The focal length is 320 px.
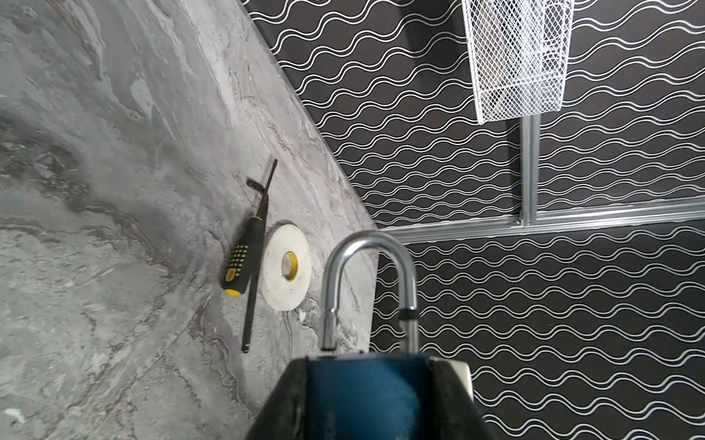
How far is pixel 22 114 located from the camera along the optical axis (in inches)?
9.33

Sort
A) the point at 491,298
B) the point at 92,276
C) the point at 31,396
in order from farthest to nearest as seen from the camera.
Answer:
the point at 491,298 → the point at 92,276 → the point at 31,396

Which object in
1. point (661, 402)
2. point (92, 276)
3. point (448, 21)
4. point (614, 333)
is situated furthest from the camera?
point (614, 333)

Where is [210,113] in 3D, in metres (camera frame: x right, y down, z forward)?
(-0.171, -0.123, 0.389)

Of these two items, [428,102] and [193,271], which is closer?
[193,271]

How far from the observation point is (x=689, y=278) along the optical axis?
0.586m

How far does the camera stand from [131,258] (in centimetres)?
29.9

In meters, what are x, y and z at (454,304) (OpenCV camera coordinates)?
(0.254, 0.191, 0.775)

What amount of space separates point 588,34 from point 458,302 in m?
0.570

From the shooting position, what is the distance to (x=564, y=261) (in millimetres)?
710

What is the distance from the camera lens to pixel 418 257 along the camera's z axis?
89.4cm

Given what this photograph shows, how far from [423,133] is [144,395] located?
57.0 cm

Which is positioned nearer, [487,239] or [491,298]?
[491,298]

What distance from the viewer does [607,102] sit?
509 millimetres

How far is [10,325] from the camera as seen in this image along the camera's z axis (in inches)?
9.06

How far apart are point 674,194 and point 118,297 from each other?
980mm

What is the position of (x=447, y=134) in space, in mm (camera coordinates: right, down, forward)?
(200, -169, 632)

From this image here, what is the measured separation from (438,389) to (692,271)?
2.706 feet

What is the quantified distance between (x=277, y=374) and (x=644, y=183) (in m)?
0.800

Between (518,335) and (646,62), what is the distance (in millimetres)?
522

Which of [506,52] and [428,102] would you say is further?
[428,102]

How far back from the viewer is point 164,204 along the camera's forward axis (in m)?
0.329

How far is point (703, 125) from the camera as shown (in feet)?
1.665
